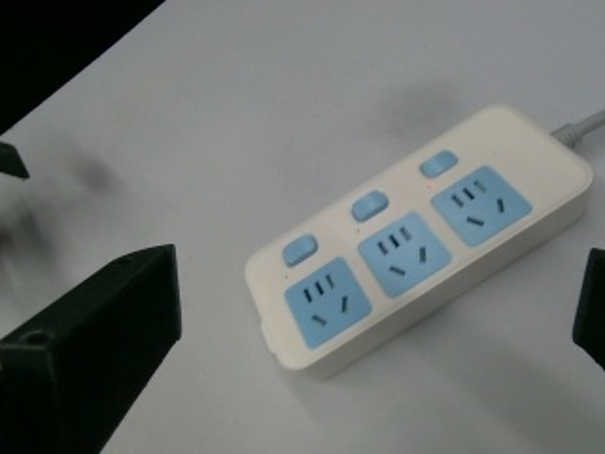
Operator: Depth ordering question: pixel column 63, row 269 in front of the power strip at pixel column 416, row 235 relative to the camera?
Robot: No
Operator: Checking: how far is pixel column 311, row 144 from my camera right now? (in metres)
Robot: 0.289 m
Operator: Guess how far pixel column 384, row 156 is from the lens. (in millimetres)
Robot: 258 mm
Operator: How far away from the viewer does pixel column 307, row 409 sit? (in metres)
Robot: 0.198 m
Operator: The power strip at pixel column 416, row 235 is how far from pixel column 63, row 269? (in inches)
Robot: 10.9 in
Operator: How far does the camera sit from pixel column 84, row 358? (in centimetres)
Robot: 6.6 cm
